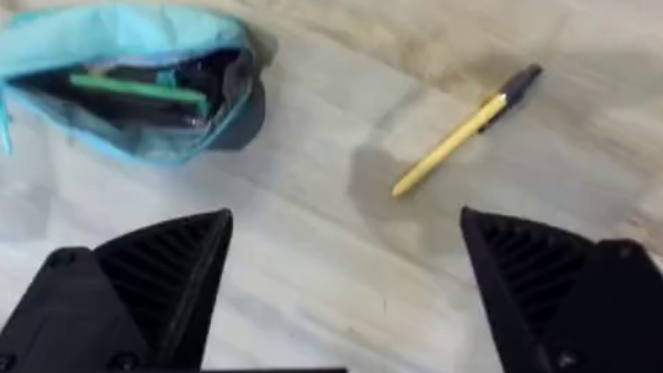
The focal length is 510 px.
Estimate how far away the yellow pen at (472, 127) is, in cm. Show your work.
Physical size ≈ 14.5 cm
Endpoints: (396, 196), (539, 67)
Size in pixels = sqrt((539 - 396)^2 + (196 - 67)^2) = 193 px
Depth = focal length * physical size / size in pixels = 510 * 14.5 / 193 = 38.3 cm
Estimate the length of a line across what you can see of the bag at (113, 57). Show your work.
Physical size ≈ 10.6 cm
Endpoints: (110, 149), (116, 3)
Size in pixels = sqrt((116 - 110)^2 + (149 - 3)^2) = 146 px
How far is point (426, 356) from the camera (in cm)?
44.0
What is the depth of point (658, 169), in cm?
38.3
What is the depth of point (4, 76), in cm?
36.5
